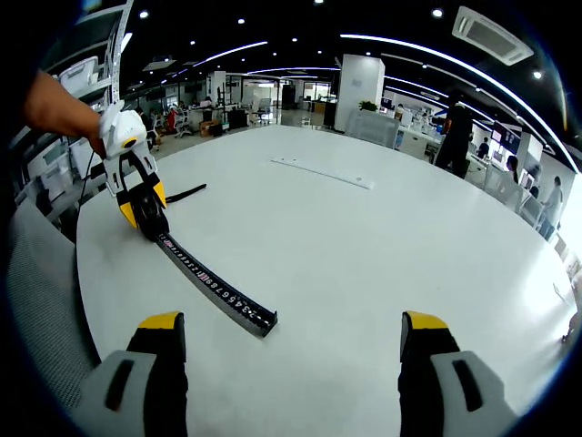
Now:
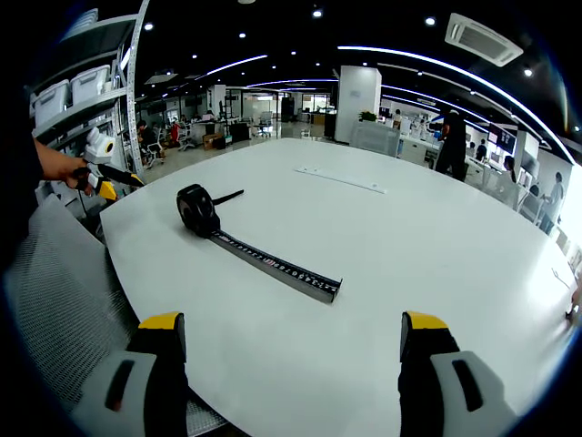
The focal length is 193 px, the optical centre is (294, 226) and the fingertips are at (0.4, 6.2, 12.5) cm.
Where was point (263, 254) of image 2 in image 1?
[200, 266]
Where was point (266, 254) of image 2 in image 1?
[203, 266]
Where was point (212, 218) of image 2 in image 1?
[159, 220]
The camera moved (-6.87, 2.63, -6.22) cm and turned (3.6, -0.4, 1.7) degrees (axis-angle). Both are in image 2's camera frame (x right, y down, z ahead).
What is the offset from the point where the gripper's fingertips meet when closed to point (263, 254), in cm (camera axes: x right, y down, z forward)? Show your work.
In image 1: (200, 266)
Lens distortion: too large to triangulate
Depth ≈ 27.8 cm
Right of the camera ≈ -4.5 cm
Down from the camera ≈ 4.2 cm
From the fingertips = (right, down, depth) − fingertips = (-4.5, 4.2, 27.8) − (0.4, 6.2, 12.5) = (-4.9, -2.0, 15.3) cm
Between the fingers? no
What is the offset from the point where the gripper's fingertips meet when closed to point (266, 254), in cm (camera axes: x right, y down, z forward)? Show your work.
In image 1: (203, 266)
Lens distortion: too large to triangulate
Depth ≈ 27.8 cm
Right of the camera = (x − centre x) × depth / focal length = (266 − 294) × 27.8 / 193 = -4.0 cm
Down from the camera = (y − centre y) × depth / focal length = (254 − 226) × 27.8 / 193 = 4.0 cm
From the fingertips = (right, down, depth) − fingertips = (-4.0, 4.0, 27.8) − (0.4, 6.2, 12.5) = (-4.4, -2.2, 15.3) cm
Between the fingers? no
